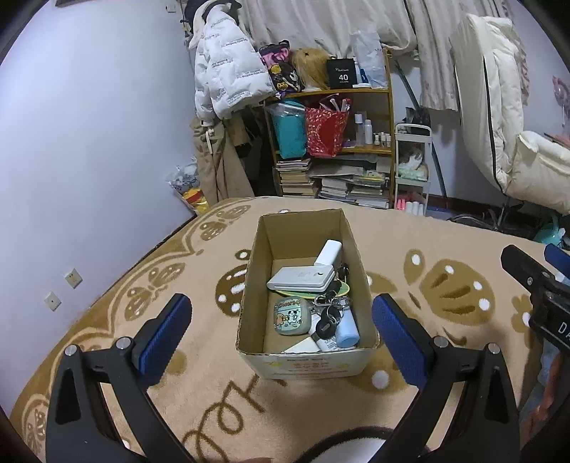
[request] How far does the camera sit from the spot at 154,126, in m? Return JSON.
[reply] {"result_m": 1.051}
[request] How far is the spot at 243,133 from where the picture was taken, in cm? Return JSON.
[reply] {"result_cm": 117.1}
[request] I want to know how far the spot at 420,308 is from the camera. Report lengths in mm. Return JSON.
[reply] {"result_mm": 287}
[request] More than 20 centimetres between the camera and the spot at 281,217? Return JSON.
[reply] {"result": true}
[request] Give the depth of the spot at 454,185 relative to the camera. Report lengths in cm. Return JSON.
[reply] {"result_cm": 105.4}
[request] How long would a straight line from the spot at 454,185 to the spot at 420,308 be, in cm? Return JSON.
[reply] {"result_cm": 123.5}
